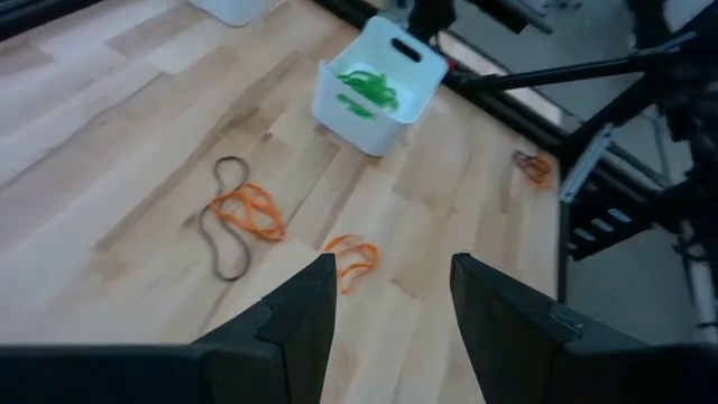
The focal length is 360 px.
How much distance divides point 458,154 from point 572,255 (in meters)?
0.45

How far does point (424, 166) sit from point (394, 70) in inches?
6.84

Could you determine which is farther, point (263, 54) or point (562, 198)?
point (562, 198)

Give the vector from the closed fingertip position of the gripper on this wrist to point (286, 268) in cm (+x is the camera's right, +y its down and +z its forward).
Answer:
(-8.8, 4.6, 26.7)

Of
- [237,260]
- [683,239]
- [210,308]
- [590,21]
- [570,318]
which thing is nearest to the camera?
[570,318]

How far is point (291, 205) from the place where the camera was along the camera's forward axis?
1.366 ft

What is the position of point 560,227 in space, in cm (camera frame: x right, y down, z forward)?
(32.4, 3.5, 59.0)

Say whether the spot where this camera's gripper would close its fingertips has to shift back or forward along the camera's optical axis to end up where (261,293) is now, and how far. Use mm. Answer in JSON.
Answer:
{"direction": "forward", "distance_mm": 244}

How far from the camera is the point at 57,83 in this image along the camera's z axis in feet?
1.26

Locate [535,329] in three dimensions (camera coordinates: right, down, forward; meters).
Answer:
(0.031, 0.022, 0.063)

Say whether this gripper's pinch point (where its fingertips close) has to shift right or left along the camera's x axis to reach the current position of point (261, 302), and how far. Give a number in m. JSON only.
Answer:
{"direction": "left", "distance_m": 0.030}

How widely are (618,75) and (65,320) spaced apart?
759 millimetres

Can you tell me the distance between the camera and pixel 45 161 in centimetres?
33.9

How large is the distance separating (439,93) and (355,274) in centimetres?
40.4

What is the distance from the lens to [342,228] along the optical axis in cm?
42.8

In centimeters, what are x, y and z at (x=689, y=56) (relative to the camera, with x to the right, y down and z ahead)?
(47.0, -21.4, 51.7)

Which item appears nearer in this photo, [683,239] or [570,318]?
[570,318]

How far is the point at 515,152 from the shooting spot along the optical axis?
65.3 cm

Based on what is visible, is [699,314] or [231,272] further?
[699,314]

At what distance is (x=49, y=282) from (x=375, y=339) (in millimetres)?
290

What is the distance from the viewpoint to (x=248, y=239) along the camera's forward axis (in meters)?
0.38

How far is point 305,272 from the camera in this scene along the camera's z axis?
9.2 cm

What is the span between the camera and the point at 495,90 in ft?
2.19

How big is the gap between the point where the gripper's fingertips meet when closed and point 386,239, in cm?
33.6

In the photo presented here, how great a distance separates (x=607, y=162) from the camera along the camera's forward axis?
0.72 m

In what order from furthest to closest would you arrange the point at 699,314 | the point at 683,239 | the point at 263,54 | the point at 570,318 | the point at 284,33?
the point at 683,239
the point at 699,314
the point at 284,33
the point at 263,54
the point at 570,318

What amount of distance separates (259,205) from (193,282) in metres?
0.11
